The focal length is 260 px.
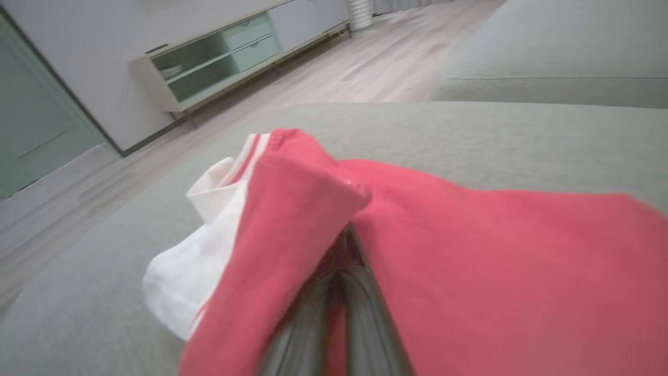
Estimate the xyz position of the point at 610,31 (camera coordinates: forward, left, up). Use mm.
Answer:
(311, -362, 234)

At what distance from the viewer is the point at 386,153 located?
203mm

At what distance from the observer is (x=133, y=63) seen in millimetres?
1633

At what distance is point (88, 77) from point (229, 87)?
90.7 centimetres

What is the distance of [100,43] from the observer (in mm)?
1515

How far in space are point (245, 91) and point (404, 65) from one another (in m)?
1.39

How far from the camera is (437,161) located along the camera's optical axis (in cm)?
17.6

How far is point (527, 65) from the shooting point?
34.0 centimetres

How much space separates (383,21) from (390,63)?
72.57 inches

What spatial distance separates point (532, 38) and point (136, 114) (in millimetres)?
2217

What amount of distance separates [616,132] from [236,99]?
92.61 inches

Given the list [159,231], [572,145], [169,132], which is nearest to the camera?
[572,145]

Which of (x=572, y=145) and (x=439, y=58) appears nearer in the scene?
(x=572, y=145)

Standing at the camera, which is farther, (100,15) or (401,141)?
(100,15)

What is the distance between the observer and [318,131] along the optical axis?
11.26 inches

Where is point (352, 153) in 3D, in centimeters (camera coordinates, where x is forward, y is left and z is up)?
(22.0, -1.5, 4.7)

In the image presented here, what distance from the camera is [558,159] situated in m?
0.15

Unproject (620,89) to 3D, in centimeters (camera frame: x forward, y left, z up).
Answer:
(27.9, -33.2, 13.9)

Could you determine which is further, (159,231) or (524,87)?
(524,87)

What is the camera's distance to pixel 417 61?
155.9cm

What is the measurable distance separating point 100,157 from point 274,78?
62.40 inches

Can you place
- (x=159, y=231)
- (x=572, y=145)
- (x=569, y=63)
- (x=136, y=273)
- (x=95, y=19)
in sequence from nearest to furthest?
(x=572, y=145) → (x=136, y=273) → (x=159, y=231) → (x=569, y=63) → (x=95, y=19)

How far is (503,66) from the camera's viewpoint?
0.36 m
